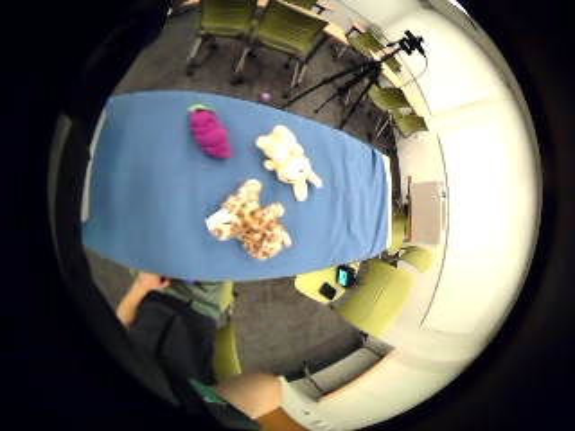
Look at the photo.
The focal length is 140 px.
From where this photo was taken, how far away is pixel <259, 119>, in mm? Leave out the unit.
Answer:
319
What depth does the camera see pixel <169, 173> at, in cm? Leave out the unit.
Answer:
22.1
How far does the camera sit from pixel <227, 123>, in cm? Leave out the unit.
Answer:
28.1
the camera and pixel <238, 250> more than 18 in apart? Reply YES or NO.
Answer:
NO
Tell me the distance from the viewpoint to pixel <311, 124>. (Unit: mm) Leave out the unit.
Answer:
391
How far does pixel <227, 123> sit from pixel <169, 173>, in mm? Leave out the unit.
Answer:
181
